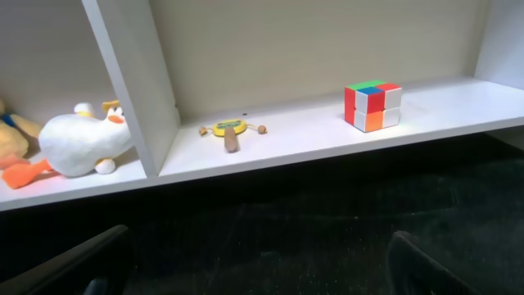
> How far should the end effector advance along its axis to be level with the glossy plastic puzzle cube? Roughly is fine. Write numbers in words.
twenty-four centimetres
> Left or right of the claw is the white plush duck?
left
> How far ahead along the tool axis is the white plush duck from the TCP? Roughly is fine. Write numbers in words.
twenty centimetres
